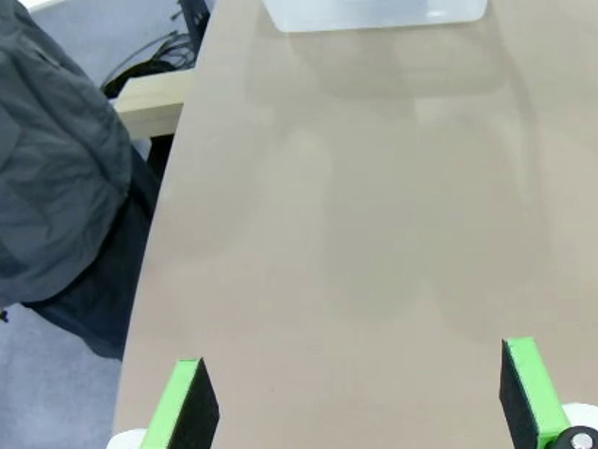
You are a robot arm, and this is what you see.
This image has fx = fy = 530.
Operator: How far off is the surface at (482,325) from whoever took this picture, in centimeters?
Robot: About 46.1 centimeters
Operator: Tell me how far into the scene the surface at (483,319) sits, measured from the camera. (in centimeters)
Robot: About 46.4 centimeters
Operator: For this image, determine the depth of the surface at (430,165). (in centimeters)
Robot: About 55.9 centimeters
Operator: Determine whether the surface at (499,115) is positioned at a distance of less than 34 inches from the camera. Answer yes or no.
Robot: Yes
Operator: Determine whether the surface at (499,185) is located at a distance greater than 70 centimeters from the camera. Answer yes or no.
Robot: No
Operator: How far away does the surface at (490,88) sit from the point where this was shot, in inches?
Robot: About 23.5 inches
